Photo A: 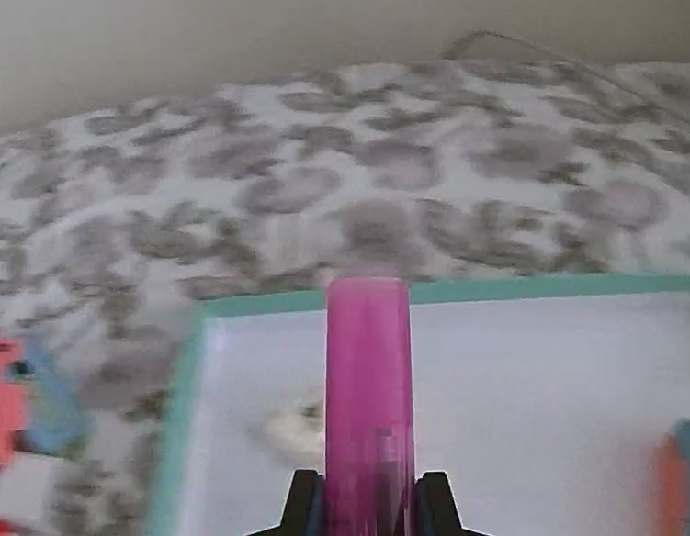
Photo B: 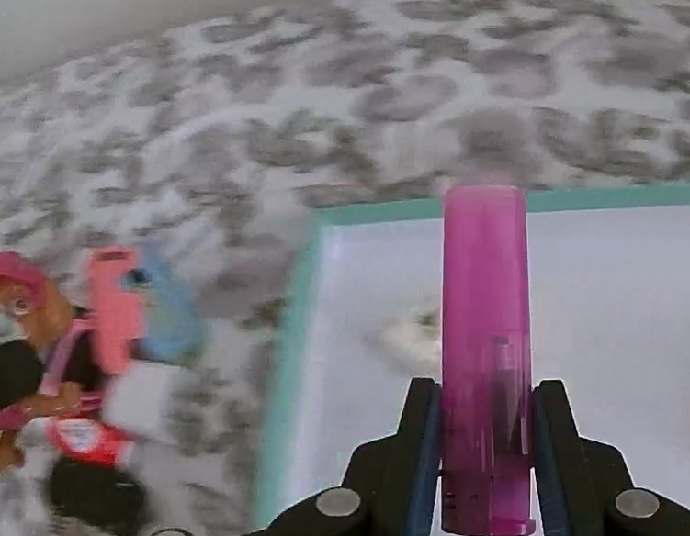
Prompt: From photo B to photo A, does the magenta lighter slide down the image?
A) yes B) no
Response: A) yes

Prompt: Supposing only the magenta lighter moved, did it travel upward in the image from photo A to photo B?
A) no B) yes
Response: B) yes

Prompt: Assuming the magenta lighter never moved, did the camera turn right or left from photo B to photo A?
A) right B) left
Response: A) right

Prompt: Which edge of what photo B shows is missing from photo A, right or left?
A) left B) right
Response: A) left

